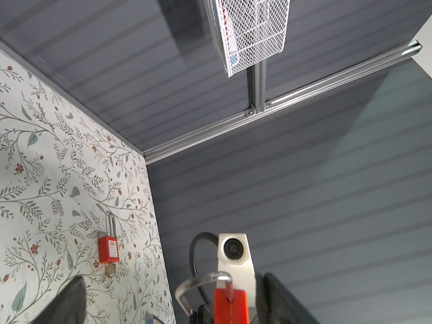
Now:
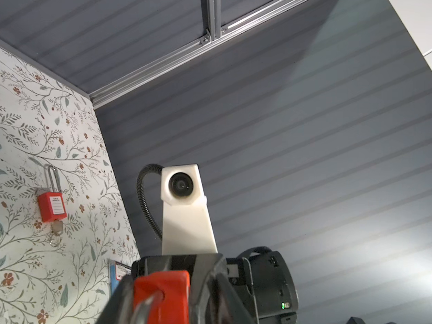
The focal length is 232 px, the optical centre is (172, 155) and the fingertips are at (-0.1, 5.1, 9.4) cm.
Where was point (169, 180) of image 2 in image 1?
[224, 244]
